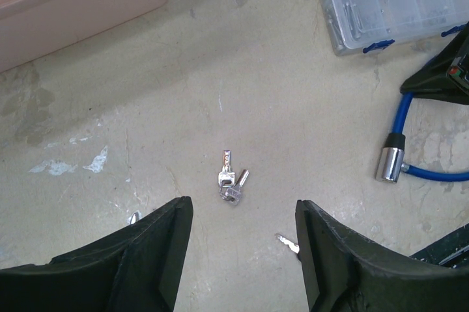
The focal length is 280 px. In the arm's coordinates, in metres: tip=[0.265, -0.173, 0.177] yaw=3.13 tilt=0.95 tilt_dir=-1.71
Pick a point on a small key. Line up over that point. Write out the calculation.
Small key: pixel (234, 195)
Going straight down, the gripper lands at: (222, 194)
Offset right in the picture ≈ 0.013 m
Offset up in the picture ≈ -0.002 m
Picture right, in the arm's axes = (cos(yaw), sin(yaw)) = (cos(3.13), sin(3.13)) = (-1.000, 0.012)
Picture up, in the arm's axes = (-sin(yaw), cos(yaw)) = (-0.012, -1.000)
Move = offset right × picture right + offset up × picture up = 0.013 × (-1.000, 0.012) + (-0.002) × (-0.012, -1.000) = (-0.013, 0.002) m
Goal = tip + move = (0.265, -0.173) + (-0.013, 0.002) = (0.252, -0.171) m
Length of the move = √((-0.013)² + 0.002²) = 0.013 m
Already lined up (within 0.02 m)? 0.013 < 0.02, so yes
